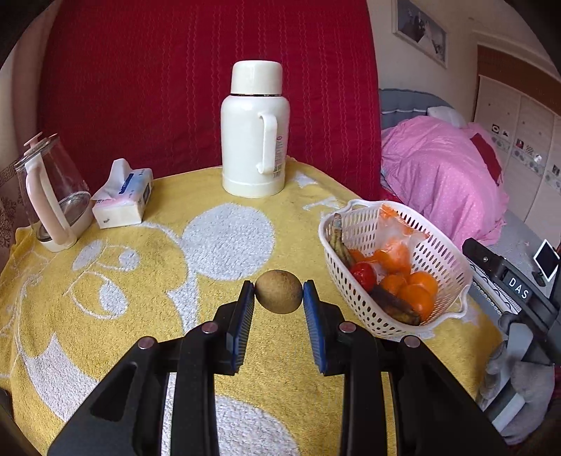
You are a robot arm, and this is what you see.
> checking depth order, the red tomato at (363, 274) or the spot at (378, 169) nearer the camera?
the red tomato at (363, 274)
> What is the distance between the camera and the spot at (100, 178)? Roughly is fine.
64 centimeters
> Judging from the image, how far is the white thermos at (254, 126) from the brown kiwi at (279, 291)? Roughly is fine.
28 centimeters
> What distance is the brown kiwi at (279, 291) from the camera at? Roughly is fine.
12 centimeters
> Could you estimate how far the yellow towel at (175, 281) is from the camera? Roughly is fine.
23 centimeters
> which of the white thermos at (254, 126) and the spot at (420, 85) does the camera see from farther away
the spot at (420, 85)
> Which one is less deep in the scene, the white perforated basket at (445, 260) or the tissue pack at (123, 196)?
the white perforated basket
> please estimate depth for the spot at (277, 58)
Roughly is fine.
71 centimeters
